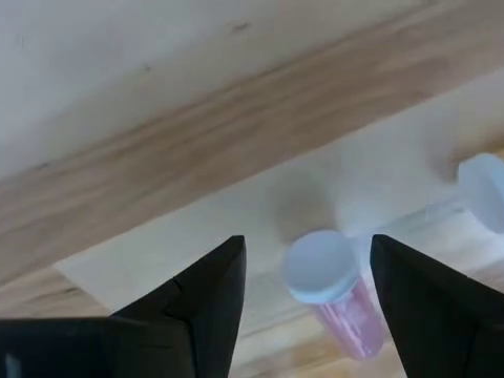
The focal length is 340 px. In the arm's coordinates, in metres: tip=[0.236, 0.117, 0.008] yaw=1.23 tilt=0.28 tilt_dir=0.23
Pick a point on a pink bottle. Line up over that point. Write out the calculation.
Pink bottle: pixel (321, 271)
Going straight down, the gripper lands at: (298, 218)
Gap right in the image ≈ 0.005 m
Gap up in the image ≈ -0.010 m
Image right, in the arm's axes = (cos(yaw), sin(yaw)) = (cos(1.23), sin(1.23)) = (0.334, 0.942)
Image up, in the arm's axes = (-sin(yaw), cos(yaw)) = (-0.942, 0.334)
Move = gap right × image right + gap up × image up = 0.005 × (0.334, 0.942) + (-0.010) × (-0.942, 0.334) = (0.011, 0.001) m
Target = tip + move = (0.236, 0.117) + (0.011, 0.001) = (0.247, 0.118) m
Length of the move = √(0.011² + 0.001²) = 0.011 m
Already lined up (within 0.02 m)? 0.011 < 0.02, so yes
